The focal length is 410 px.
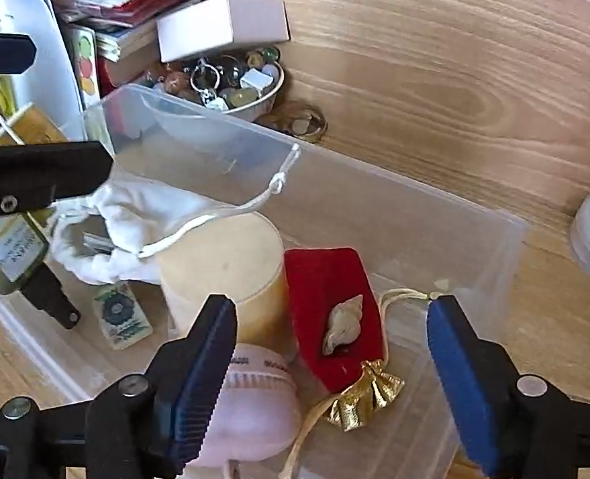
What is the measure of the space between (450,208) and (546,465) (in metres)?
0.142

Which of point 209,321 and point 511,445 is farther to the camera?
point 209,321

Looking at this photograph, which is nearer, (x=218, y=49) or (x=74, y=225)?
(x=74, y=225)

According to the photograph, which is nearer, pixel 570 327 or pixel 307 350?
pixel 307 350

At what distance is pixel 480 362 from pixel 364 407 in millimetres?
97

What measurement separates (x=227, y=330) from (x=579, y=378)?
0.207 m

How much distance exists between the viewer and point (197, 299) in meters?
0.154

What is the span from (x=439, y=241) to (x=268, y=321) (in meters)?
0.095

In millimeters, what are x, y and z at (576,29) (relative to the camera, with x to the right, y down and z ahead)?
(174, -129, 190)

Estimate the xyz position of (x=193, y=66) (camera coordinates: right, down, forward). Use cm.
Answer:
(-7.7, -12.6, 28.1)

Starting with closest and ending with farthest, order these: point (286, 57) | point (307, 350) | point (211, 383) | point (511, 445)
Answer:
point (511, 445) < point (211, 383) < point (307, 350) < point (286, 57)

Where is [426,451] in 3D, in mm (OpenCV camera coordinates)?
(60, 103, 173)

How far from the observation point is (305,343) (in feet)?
0.527

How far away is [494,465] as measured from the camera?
0.063 meters

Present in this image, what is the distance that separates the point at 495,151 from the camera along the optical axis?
279 mm

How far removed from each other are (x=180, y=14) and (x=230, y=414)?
0.253 meters

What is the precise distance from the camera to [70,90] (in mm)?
280

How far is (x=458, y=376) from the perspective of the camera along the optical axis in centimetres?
8.6

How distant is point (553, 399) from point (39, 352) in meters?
0.246

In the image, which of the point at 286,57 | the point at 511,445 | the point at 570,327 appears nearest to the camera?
the point at 511,445

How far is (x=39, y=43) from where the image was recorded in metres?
0.261

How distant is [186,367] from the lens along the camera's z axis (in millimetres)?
85

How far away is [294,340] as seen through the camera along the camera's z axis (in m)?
0.173
